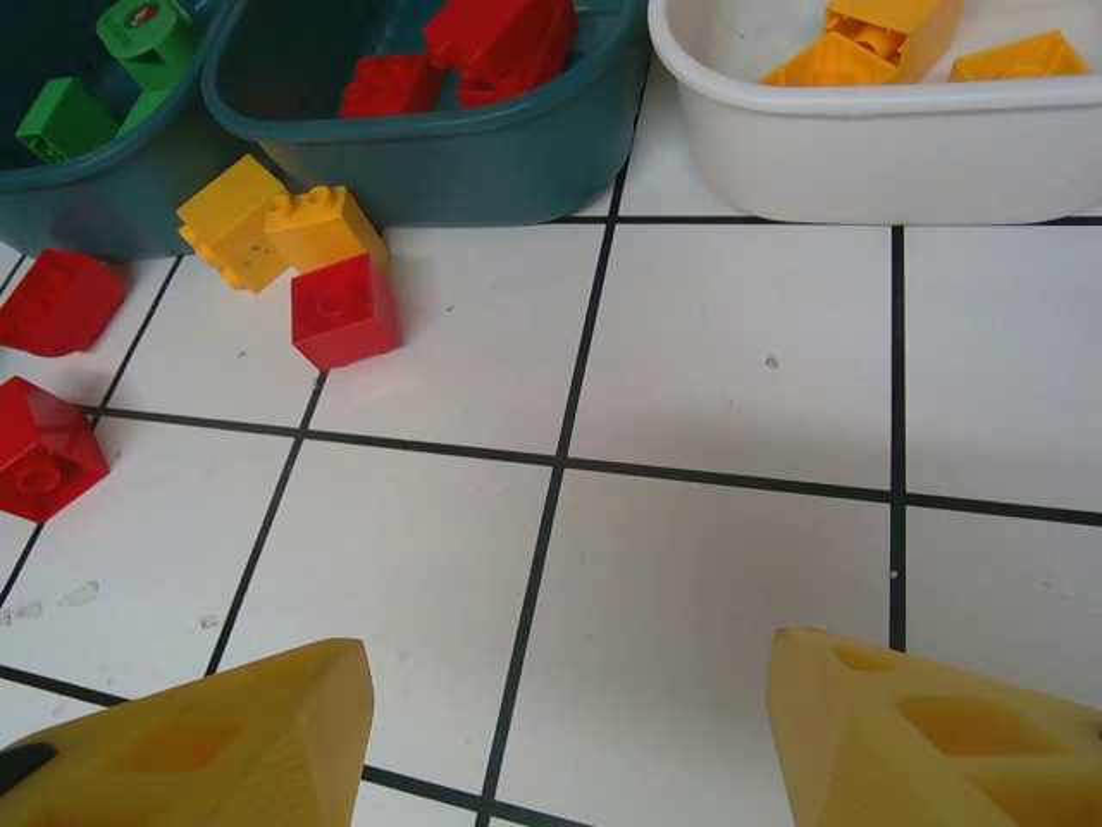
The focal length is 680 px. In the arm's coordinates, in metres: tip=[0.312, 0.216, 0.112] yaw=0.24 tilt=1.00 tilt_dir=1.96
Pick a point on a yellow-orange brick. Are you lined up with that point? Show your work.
Yellow-orange brick: at (328, 221)
Where the gripper would land, going straight down: (654, 737)
Offset right in the image ≈ -0.096 m
Offset up in the image ≈ 0.166 m
Image right, in the arm's axes = (cos(yaw), sin(yaw)) = (cos(0.24), sin(0.24)) = (0.971, 0.238)
Image up, in the arm's axes = (-sin(yaw), cos(yaw)) = (-0.238, 0.971)
Move = offset right × image right + offset up × image up = -0.096 × (0.971, 0.238) + 0.166 × (-0.238, 0.971) = (-0.133, 0.138) m
New position = tip + move = (0.312, 0.216) + (-0.133, 0.138) = (0.179, 0.354) m
Length of the move = √((-0.133)² + 0.138²) = 0.192 m
Lined up (within 0.02 m)? 0.192 ≥ 0.02, so no
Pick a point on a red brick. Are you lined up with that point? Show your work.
Red brick: at (345, 314)
Where the gripper would land, going straight down: (654, 737)
Offset right in the image ≈ -0.094 m
Offset up in the image ≈ 0.136 m
Image right, in the arm's axes = (cos(yaw), sin(yaw)) = (cos(0.24), sin(0.24)) = (0.971, 0.238)
Image up, in the arm's axes = (-sin(yaw), cos(yaw)) = (-0.238, 0.971)
Move = offset right × image right + offset up × image up = -0.094 × (0.971, 0.238) + 0.136 × (-0.238, 0.971) = (-0.124, 0.110) m
New position = tip + move = (0.312, 0.216) + (-0.124, 0.110) = (0.188, 0.326) m
Length of the move = √((-0.124)² + 0.110²) = 0.166 m
Lined up (within 0.02 m)? 0.166 ≥ 0.02, so no
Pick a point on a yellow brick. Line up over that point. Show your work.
Yellow brick: at (233, 216)
Where the gripper would land, going straight down: (654, 737)
Offset right in the image ≈ -0.143 m
Offset up in the image ≈ 0.185 m
Image right, in the arm's axes = (cos(yaw), sin(yaw)) = (cos(0.24), sin(0.24)) = (0.971, 0.238)
Image up, in the arm's axes = (-sin(yaw), cos(yaw)) = (-0.238, 0.971)
Move = offset right × image right + offset up × image up = -0.143 × (0.971, 0.238) + 0.185 × (-0.238, 0.971) = (-0.183, 0.146) m
New position = tip + move = (0.312, 0.216) + (-0.183, 0.146) = (0.129, 0.362) m
Length of the move = √((-0.183)² + 0.146²) = 0.234 m
Lined up to begin with (within 0.02 m)? 0.234 ≥ 0.02, so no
